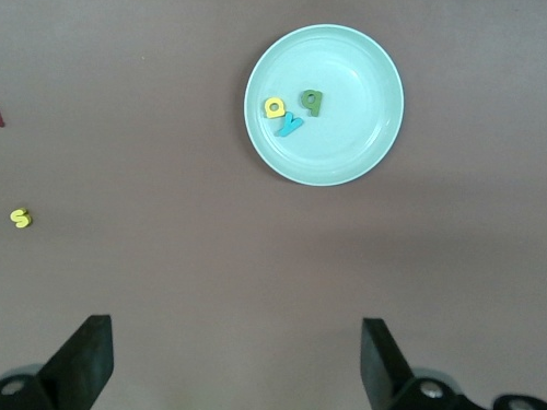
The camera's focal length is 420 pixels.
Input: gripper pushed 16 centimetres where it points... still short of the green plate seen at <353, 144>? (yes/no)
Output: yes
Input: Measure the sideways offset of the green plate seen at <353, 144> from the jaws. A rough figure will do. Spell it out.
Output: thirteen centimetres right
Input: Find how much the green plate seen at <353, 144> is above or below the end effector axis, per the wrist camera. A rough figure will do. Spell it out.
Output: five centimetres up
